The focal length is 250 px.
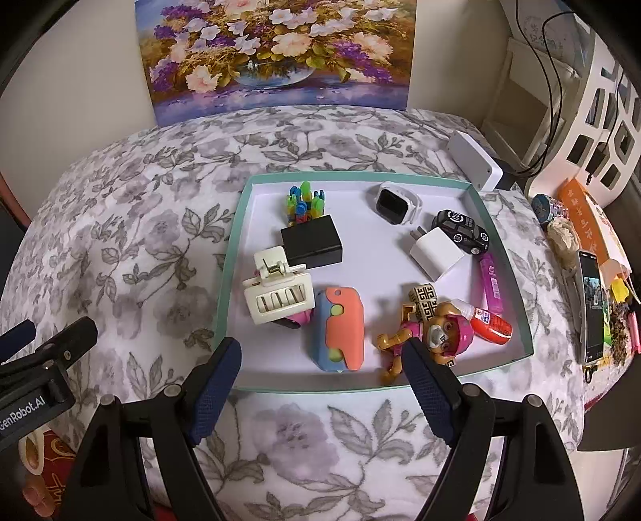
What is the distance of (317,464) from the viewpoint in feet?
0.512

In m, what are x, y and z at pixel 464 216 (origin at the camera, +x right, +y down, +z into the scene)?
(0.163, -0.066, 0.235)

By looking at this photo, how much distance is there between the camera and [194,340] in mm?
208

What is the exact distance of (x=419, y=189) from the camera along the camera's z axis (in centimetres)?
28.5

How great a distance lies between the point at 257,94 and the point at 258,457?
592 mm

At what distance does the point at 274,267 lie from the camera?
0.171 m

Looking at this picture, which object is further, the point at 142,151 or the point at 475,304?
the point at 142,151

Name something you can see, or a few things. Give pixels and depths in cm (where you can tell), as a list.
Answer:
- orange-and-blue toy (341, 327): 19.2 cm
- flower painting (277, 52)

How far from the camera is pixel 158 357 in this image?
0.198 metres

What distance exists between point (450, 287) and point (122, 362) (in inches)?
14.22

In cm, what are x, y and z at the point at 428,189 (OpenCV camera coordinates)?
(14.2, -11.2, 28.4)

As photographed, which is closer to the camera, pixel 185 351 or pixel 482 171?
pixel 185 351

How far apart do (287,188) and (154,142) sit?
0.400 meters

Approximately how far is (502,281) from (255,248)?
277 millimetres

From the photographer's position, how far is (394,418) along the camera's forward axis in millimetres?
175

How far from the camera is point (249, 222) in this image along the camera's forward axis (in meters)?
0.268

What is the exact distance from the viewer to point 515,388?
0.570 ft

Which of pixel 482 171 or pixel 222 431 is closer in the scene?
pixel 222 431
